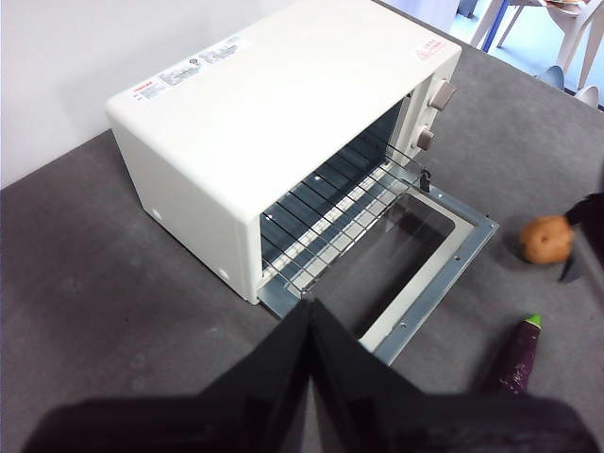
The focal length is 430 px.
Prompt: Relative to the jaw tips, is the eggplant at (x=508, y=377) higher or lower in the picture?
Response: Lower

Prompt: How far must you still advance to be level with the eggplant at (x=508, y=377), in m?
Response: 0.286 meters

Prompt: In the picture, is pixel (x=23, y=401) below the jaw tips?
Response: Yes

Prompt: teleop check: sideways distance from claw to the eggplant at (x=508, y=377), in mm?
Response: Right by 221 millimeters

